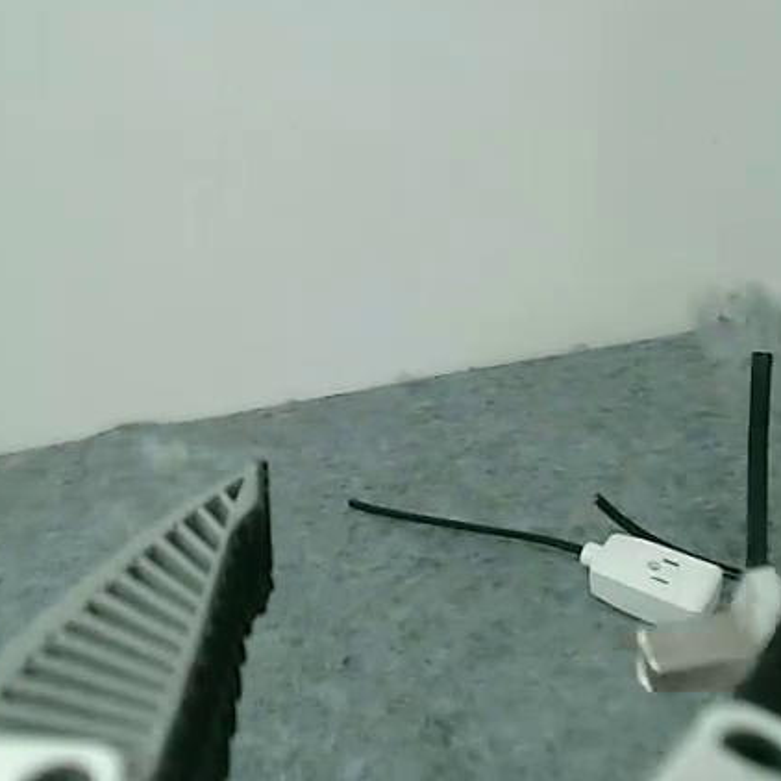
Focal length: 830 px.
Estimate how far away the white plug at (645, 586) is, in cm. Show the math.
Physical span ~ 3.3 cm
Edge pixels: (636, 616), (660, 544)
Span in pixels = sqrt((660 - 636)**2 + (616 - 544)**2) = 76 px
Distance = focal length * physical span / span in pixels = 830 * 3.3 / 76 = 36.0 cm
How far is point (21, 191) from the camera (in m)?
0.478
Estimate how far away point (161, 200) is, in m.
0.492
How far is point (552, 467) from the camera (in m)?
0.462
